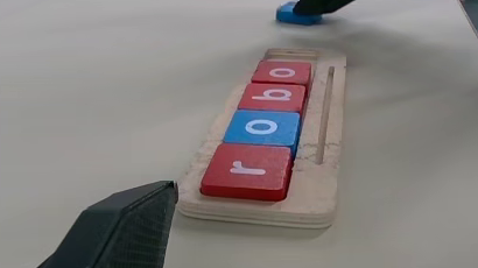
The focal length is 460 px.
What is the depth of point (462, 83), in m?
0.261
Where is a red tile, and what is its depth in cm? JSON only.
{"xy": [244, 171], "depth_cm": 16.6}
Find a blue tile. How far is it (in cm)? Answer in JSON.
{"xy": [251, 127], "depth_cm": 19.3}
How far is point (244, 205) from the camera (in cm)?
15.8
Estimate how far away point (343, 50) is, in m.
0.297
